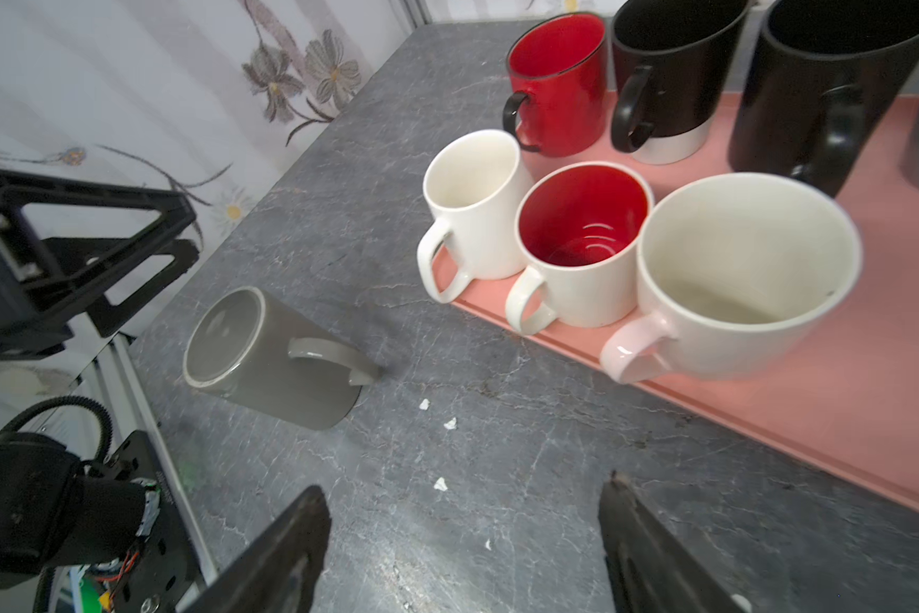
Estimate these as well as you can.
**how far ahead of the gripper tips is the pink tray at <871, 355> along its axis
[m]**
I'd say 0.107 metres.

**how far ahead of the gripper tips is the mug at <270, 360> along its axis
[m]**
I'd say 0.146 metres.

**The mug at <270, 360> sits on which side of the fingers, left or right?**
Pretty sure it's left.

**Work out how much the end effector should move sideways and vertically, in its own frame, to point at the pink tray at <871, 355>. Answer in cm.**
Go 23.9 centimetres to the right and 3.1 centimetres down.

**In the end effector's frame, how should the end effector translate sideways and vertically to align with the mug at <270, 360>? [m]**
To line the gripper up with the mug at <270, 360> in its own frame, it should move 0.131 metres to the left and 0.059 metres down.

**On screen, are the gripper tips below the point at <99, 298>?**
Yes.

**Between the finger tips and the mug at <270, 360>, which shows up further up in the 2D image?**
The mug at <270, 360> is further up in the 2D image.

